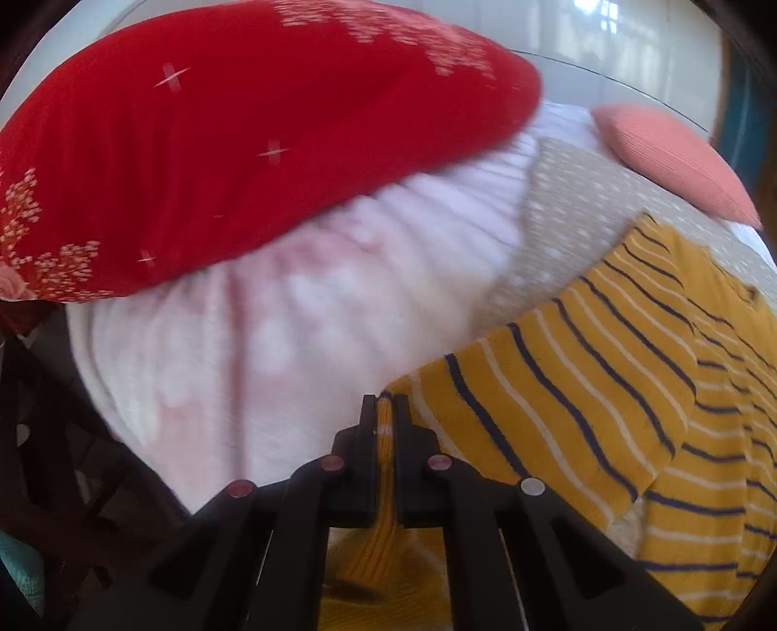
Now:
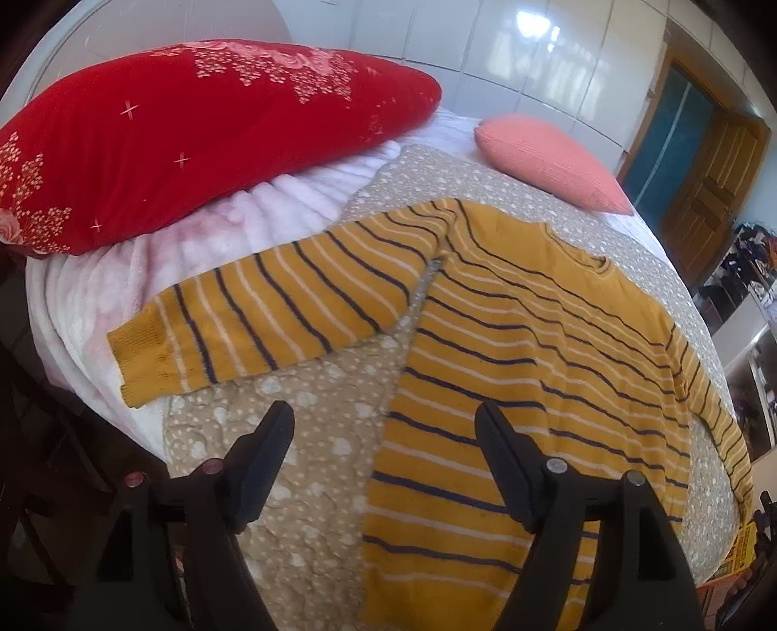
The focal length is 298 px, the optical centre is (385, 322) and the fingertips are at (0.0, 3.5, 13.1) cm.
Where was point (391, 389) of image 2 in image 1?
[638, 527]
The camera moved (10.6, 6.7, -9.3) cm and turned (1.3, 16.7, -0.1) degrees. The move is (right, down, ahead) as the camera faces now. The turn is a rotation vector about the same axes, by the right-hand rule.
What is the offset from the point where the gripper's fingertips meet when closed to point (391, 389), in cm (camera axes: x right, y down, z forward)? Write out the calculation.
Match in image 1: (638, 527)
Lens distortion: too large to triangulate
Estimated depth ~ 21.7 cm
Right of the camera = (x - centre x) * depth / focal length = (391 - 385) * 21.7 / 298 = 0.4 cm
Down from the camera = (y - centre y) * depth / focal length = (389 - 322) * 21.7 / 298 = 4.9 cm
Offset = (right, down, depth) - fingertips = (0.4, 4.9, 21.7) - (0.0, 3.5, 13.1) = (0.4, 1.4, 8.6) cm
Between the fingers? no
